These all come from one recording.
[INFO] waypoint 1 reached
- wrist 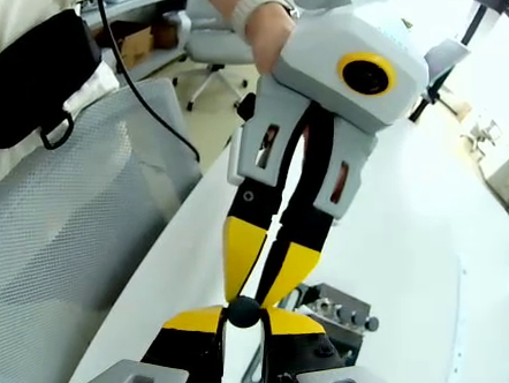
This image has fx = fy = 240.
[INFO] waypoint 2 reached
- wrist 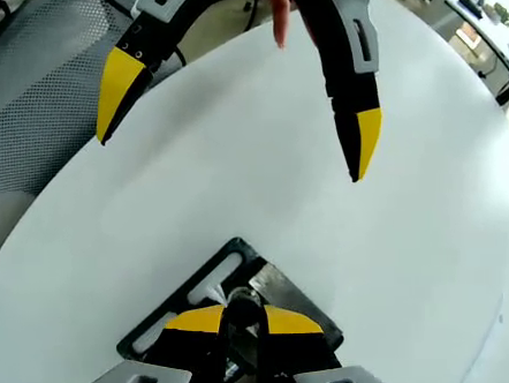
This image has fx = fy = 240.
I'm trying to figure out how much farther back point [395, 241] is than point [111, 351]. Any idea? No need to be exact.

2 in

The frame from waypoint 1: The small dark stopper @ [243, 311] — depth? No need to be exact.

5 in

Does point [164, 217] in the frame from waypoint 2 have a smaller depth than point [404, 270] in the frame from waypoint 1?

yes

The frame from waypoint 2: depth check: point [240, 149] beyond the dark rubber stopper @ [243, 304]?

yes

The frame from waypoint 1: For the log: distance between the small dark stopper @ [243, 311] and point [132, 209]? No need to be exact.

9 in

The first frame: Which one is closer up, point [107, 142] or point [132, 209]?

point [107, 142]

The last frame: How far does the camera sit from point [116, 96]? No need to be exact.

4 in

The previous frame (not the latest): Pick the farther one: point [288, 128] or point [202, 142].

point [202, 142]

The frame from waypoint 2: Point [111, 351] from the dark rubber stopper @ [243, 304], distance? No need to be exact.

6 in

